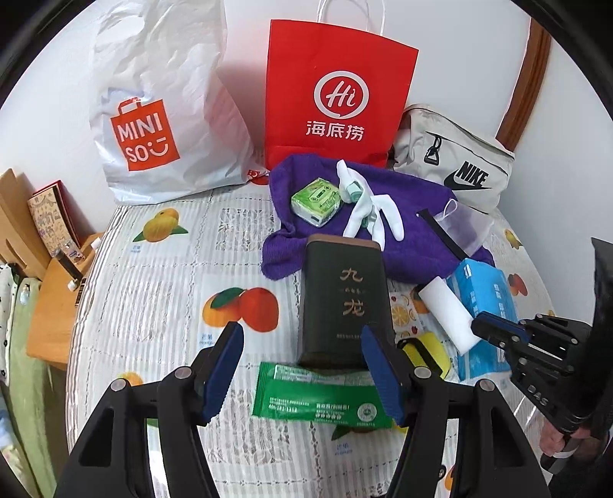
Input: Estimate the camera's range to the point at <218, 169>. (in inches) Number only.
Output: 12.0
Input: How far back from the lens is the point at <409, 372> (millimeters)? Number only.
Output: 75
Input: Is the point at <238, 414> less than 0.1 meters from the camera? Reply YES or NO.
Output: NO.
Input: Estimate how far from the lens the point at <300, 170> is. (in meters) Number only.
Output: 0.363
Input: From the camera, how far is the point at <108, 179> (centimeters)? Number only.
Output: 25.9
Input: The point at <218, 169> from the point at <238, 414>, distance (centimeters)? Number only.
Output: 31.1
